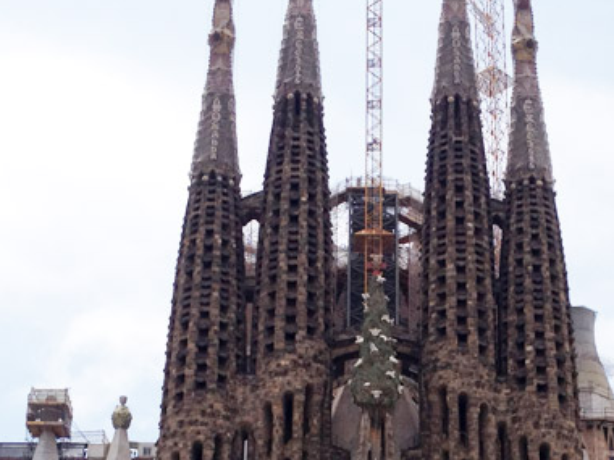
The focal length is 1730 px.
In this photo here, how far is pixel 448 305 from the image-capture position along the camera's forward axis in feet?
227

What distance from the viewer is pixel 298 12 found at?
251 ft

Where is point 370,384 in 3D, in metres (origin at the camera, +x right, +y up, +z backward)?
(2.46, -5.97, -66.49)

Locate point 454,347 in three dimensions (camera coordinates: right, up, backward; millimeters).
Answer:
(5838, -4657, -68226)

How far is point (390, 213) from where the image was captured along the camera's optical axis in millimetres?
76998

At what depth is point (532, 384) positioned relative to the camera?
223ft

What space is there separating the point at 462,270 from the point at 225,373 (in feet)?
34.4

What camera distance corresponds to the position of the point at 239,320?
232 feet

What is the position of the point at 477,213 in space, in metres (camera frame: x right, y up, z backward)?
(7.07, 0.67, -71.77)

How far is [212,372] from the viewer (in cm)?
6825

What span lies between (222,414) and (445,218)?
1244cm

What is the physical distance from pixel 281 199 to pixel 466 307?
8994 millimetres

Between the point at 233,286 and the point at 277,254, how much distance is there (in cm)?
222

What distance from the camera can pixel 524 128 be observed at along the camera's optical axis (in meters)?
74.8

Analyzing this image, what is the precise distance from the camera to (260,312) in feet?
230

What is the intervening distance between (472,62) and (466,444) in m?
18.3

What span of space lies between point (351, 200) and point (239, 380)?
12371 millimetres

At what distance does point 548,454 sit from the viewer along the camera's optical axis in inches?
2635
